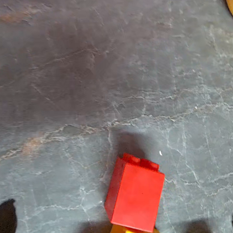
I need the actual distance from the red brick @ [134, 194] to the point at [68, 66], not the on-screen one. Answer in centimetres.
~10.9 cm

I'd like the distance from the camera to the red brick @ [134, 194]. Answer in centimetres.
~16.5 cm

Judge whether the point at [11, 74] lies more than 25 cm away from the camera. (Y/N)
N

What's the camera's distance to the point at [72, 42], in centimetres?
~19.0 cm

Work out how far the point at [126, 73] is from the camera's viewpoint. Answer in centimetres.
~19.9 cm

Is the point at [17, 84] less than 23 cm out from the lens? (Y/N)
Y

